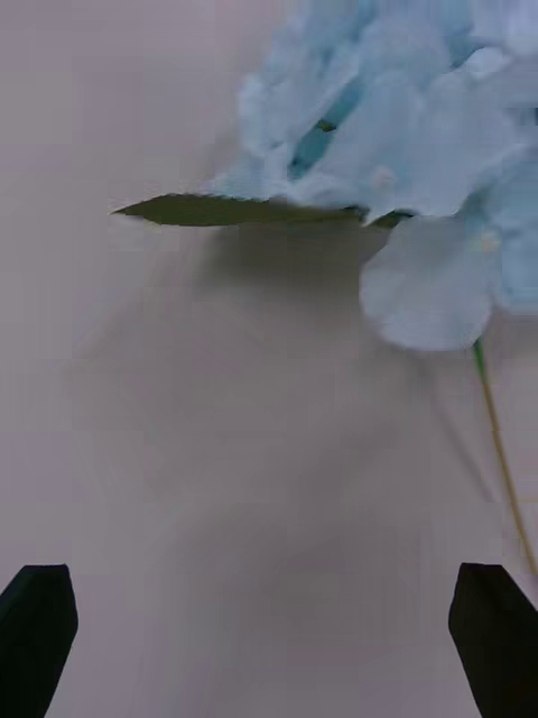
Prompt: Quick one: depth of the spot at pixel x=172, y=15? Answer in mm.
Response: Approximately 185 mm

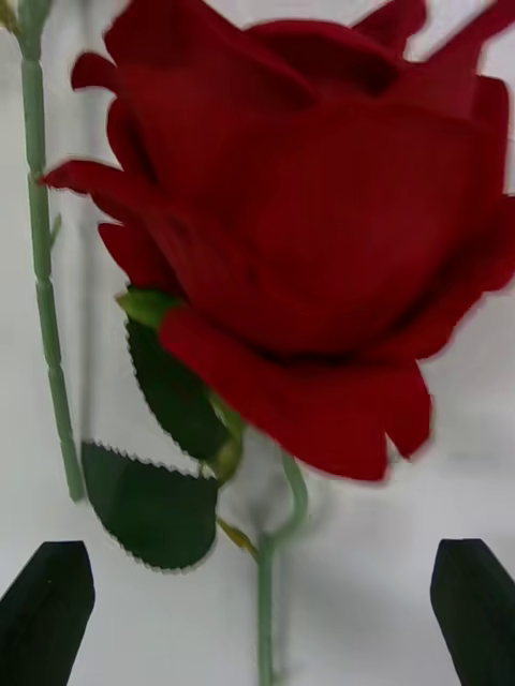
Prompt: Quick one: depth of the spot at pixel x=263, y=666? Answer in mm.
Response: Approximately 165 mm

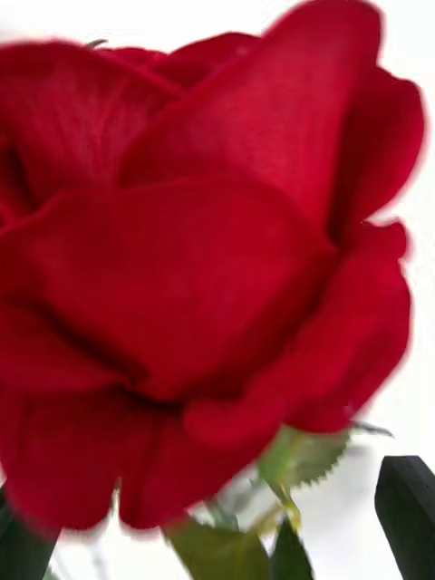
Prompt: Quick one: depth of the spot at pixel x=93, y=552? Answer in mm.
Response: Approximately 146 mm

